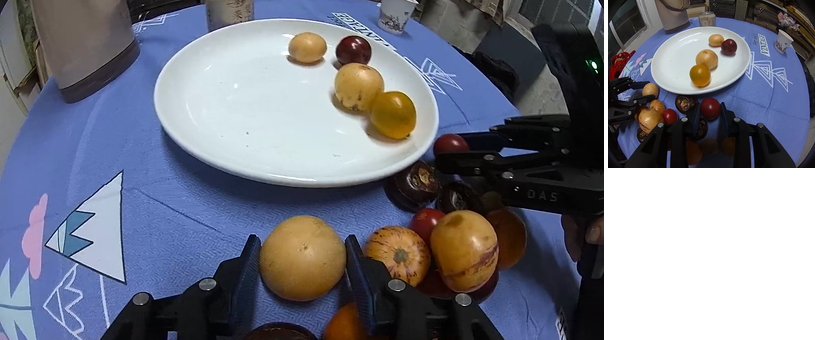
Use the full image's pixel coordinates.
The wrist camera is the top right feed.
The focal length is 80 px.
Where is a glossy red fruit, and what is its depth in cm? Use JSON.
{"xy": [710, 108], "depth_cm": 10.6}
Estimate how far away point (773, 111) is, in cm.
12.0
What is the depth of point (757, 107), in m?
0.130
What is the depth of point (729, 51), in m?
0.171
